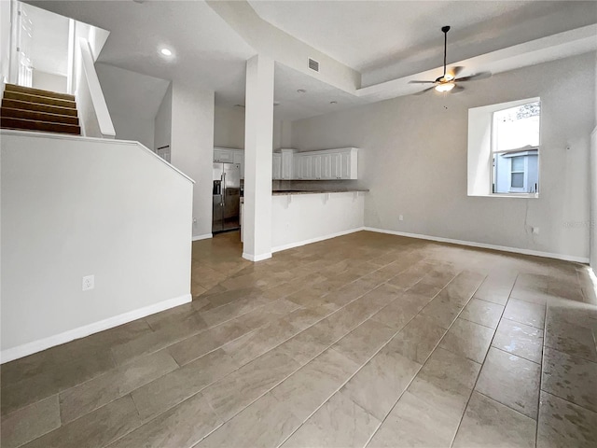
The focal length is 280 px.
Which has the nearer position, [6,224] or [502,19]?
[6,224]

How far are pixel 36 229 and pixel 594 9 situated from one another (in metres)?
6.60

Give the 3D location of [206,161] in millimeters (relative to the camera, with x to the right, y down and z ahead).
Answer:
(-1975, -1333, 5957)

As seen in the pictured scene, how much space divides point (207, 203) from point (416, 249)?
4.37m

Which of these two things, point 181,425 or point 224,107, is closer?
point 181,425

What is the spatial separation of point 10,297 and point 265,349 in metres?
1.73

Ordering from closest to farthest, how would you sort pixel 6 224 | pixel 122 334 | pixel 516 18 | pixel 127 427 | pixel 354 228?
pixel 127 427, pixel 6 224, pixel 122 334, pixel 516 18, pixel 354 228

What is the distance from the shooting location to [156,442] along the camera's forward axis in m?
1.25

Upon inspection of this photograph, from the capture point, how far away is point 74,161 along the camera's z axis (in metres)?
2.02

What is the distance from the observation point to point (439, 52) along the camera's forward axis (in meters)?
5.05

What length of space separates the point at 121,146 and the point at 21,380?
168 cm

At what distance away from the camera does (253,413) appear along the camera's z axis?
1425mm

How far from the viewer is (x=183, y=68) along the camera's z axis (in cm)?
473

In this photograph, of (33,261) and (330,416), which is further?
(33,261)

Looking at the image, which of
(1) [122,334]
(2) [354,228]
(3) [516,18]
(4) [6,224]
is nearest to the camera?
(4) [6,224]

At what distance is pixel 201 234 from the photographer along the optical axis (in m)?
5.96

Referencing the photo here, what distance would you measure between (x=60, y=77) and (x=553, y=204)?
1231cm

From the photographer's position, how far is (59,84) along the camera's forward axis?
317 inches

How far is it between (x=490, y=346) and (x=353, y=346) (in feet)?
3.33

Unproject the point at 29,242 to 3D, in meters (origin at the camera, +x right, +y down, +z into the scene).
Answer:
(-1.83, 0.12, 1.88)

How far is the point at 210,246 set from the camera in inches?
206

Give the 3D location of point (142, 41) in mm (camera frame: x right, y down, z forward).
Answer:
(-2203, -2571, 3908)

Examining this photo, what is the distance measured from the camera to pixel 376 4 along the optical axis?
3770 mm
